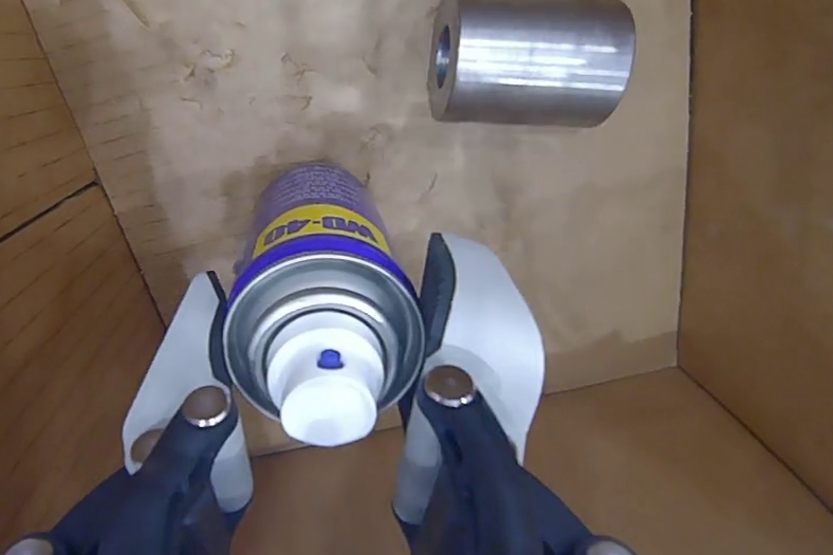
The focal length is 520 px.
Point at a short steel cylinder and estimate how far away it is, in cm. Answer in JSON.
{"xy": [533, 55], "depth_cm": 15.1}
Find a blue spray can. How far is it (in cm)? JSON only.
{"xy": [318, 272], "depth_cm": 10.0}
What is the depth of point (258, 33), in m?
0.182
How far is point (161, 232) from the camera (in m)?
0.211
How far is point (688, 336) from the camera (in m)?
0.226
